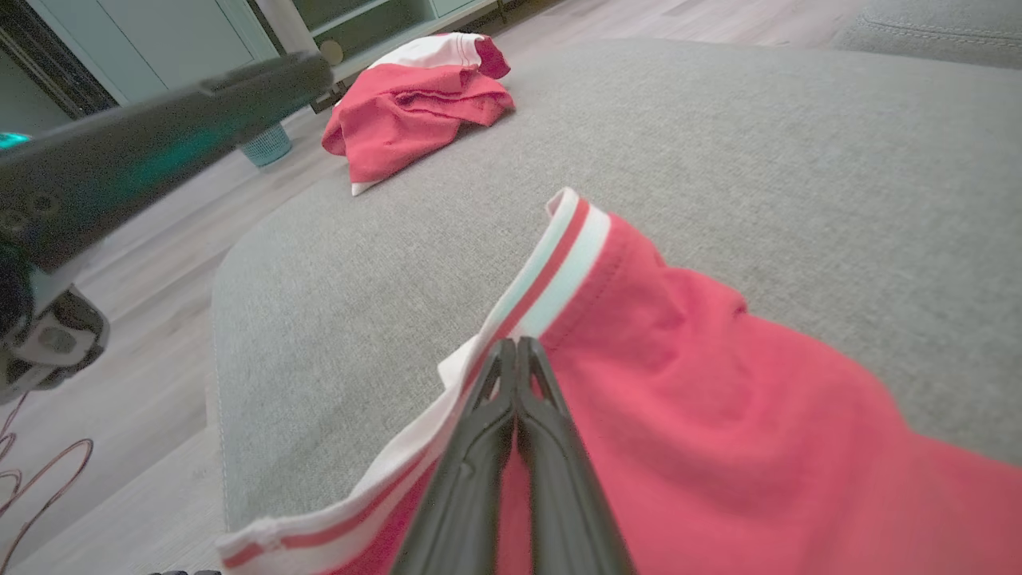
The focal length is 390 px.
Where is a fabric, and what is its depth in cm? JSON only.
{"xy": [427, 89], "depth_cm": 30.2}
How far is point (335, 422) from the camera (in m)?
0.17
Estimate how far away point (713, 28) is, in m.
1.25
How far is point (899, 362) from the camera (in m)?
0.10
